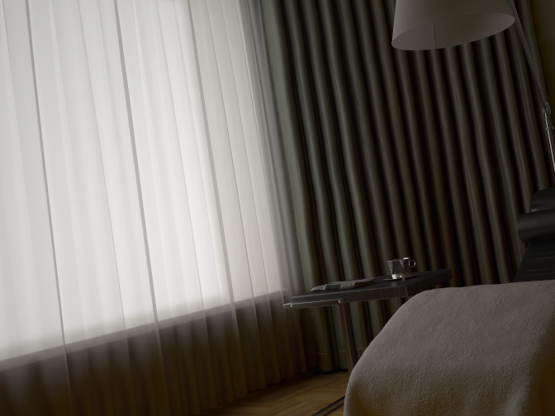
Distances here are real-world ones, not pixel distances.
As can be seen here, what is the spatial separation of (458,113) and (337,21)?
2.81ft

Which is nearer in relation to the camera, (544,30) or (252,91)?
(252,91)

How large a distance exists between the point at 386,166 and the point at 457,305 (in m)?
1.78

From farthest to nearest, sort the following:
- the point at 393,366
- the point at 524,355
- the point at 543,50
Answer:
the point at 543,50, the point at 393,366, the point at 524,355

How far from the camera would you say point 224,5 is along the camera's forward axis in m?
3.86

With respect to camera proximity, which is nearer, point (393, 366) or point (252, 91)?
point (393, 366)

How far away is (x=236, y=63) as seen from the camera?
3860 millimetres

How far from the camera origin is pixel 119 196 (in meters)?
3.19

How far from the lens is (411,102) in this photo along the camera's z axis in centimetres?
399

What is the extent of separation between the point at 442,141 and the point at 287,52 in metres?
1.00

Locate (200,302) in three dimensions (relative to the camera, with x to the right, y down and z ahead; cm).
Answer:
(-35, 43, 341)

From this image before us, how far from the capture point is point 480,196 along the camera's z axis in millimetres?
4031

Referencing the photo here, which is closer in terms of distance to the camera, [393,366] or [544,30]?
[393,366]

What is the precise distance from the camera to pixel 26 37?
2938 millimetres

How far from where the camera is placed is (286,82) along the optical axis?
3.93 meters

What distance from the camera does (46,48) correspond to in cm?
300

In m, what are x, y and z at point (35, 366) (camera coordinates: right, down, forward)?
(-0.91, 0.60, 2.84)

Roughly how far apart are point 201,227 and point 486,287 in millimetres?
1584

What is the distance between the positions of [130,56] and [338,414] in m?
1.82

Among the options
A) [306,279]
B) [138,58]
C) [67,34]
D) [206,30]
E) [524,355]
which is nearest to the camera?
[524,355]

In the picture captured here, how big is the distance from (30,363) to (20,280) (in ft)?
1.03

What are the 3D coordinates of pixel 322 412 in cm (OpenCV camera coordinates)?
(19, 85, 308)

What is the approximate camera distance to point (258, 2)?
13.2 feet
